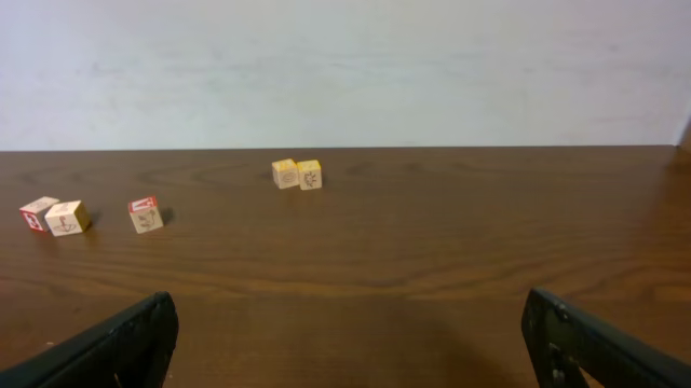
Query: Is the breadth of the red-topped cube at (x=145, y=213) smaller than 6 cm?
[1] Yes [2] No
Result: [1] Yes
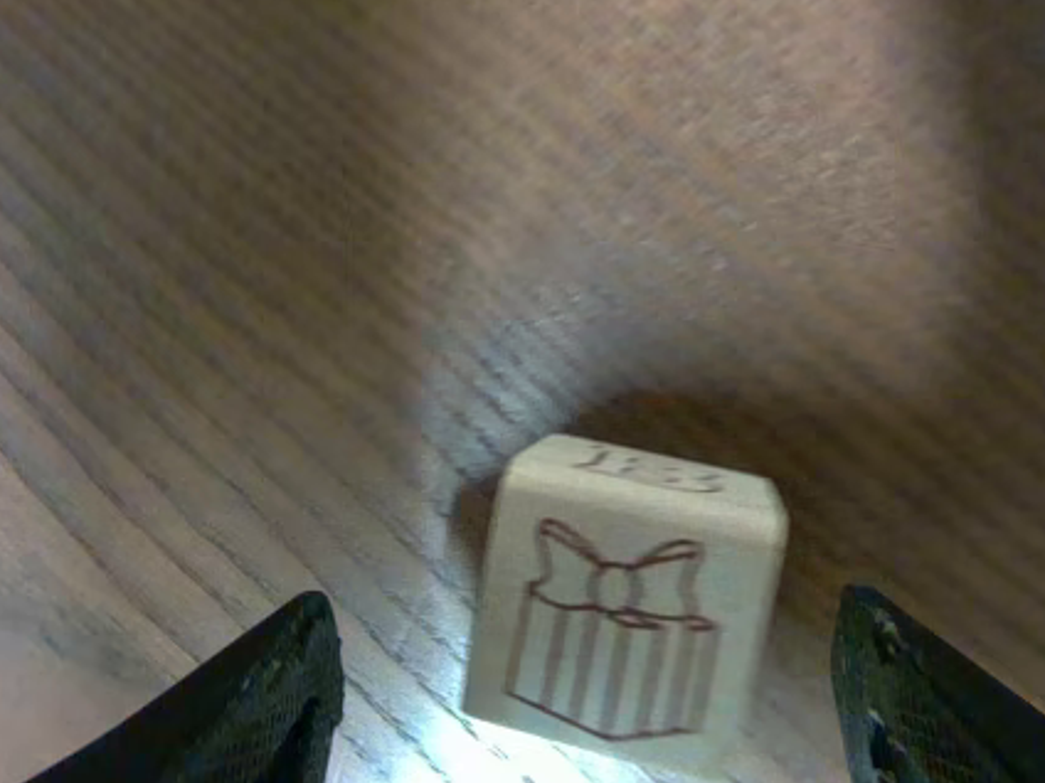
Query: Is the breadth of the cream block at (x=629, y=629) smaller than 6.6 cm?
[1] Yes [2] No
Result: [1] Yes
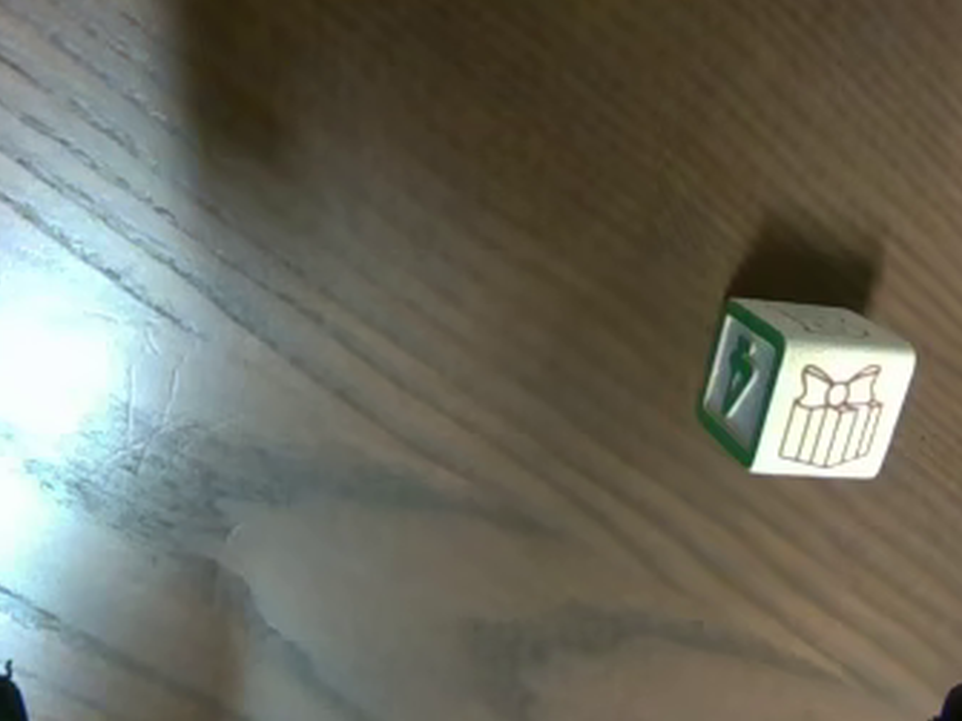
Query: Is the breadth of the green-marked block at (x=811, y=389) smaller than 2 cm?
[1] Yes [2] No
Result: [2] No
